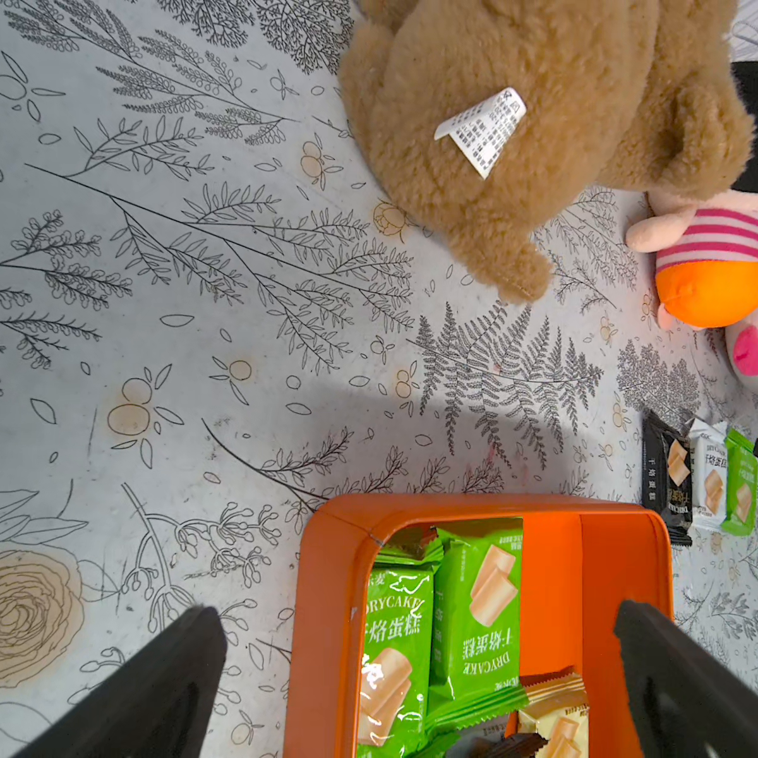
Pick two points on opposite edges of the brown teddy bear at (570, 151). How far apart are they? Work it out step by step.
Real span ≈ 19.2 cm
Opposite edges: (361, 151), (750, 151)
Apparent span = 750 − 361 = 389 px
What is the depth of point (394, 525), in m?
0.14
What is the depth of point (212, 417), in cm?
17.1
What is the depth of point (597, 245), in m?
0.32
